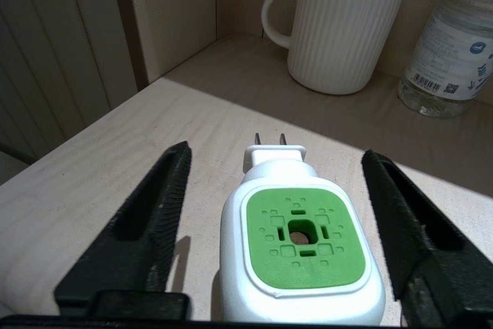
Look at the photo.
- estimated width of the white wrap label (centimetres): 6.5
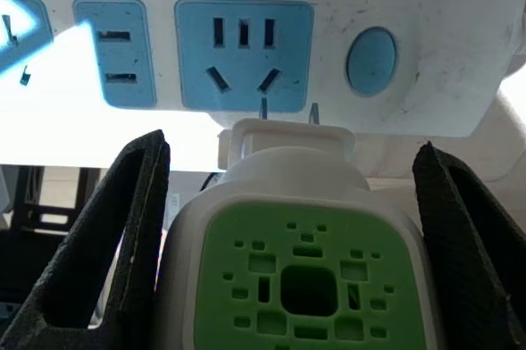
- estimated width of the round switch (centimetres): 1.3
